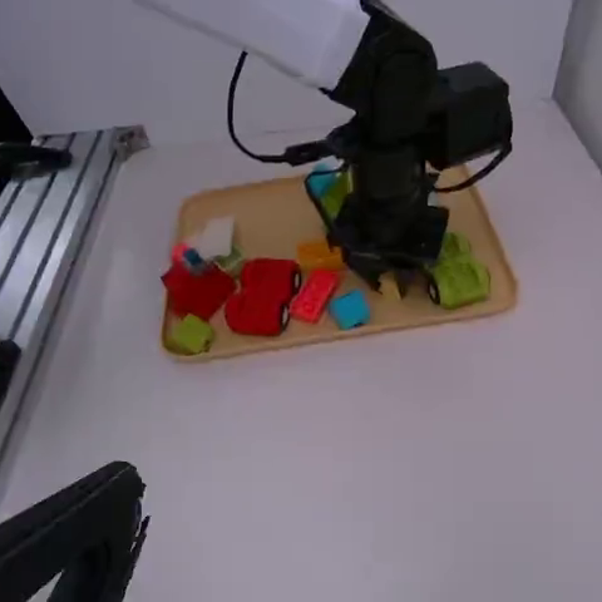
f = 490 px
the red toy car at (x=264, y=297) left or right of hand: left
end effector approach distance the red toy car at (x=264, y=297): 39 centimeters
